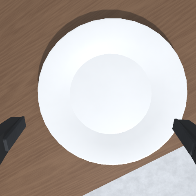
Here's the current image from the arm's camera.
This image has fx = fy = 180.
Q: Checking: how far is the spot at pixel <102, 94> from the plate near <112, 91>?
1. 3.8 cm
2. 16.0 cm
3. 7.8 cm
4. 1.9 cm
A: 4
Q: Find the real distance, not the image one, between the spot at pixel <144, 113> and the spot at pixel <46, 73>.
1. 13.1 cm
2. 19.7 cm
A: 2
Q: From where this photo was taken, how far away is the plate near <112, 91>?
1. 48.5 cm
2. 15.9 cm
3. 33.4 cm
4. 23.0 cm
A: 3
